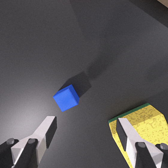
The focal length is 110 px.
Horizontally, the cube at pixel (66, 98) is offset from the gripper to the left.
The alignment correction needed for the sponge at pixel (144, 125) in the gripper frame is 68 mm right and 12 mm down.
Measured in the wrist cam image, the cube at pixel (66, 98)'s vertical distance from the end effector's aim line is 17 mm up.
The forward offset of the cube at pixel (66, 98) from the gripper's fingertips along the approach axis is 28 mm.
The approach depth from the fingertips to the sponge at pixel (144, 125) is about 16 mm.
